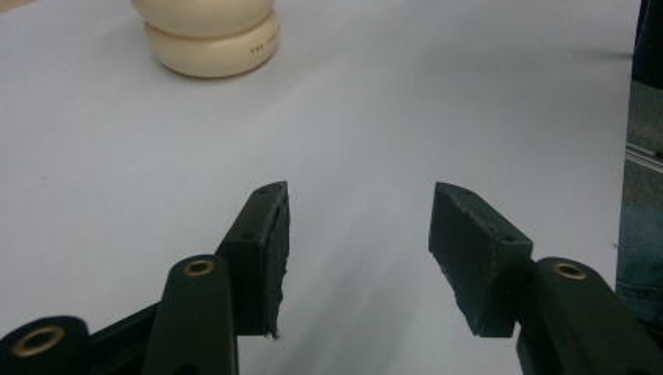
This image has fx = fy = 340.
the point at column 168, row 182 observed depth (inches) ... 8.0
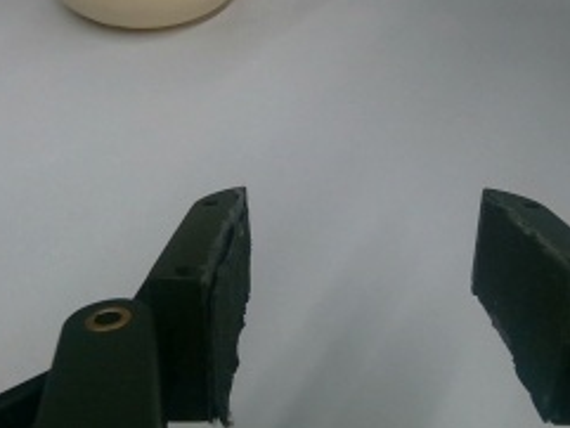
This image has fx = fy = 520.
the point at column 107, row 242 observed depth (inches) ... 7.7
